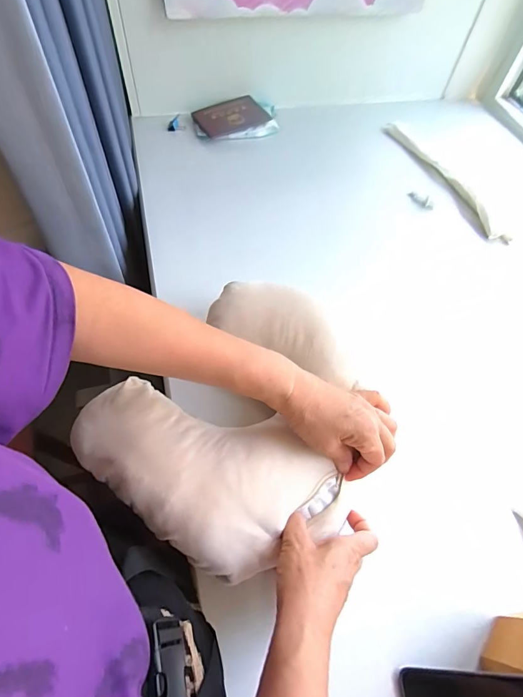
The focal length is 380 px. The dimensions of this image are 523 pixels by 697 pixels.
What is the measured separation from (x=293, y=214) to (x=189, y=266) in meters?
0.354

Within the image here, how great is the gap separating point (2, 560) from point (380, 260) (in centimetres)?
81.2

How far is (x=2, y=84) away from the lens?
1.379 feet

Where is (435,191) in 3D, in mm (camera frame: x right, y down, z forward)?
(341, -308, 745)

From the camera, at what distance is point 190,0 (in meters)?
0.681

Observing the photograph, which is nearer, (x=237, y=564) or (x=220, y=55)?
(x=237, y=564)

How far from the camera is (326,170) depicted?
38.30 inches

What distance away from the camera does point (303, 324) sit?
429 millimetres

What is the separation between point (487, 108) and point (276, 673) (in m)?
1.264

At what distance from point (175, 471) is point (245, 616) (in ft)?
0.845

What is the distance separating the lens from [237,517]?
1.071ft

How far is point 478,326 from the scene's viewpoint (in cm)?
71.4

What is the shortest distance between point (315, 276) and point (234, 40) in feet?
1.743

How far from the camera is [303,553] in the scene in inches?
12.32

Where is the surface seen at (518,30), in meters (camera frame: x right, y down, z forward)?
(0.600, -0.742, 0.887)

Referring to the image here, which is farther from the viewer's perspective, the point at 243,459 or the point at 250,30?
the point at 250,30

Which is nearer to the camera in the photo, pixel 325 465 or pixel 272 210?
pixel 325 465

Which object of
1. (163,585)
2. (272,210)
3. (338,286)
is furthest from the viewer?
(272,210)

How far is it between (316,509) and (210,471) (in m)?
0.113

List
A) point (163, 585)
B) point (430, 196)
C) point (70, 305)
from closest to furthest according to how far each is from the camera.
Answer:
point (70, 305)
point (163, 585)
point (430, 196)

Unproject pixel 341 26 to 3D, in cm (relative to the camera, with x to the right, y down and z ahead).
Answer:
(16.4, -66.0, 78.0)

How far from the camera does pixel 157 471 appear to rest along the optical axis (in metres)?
0.338

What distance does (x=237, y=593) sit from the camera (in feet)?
1.593
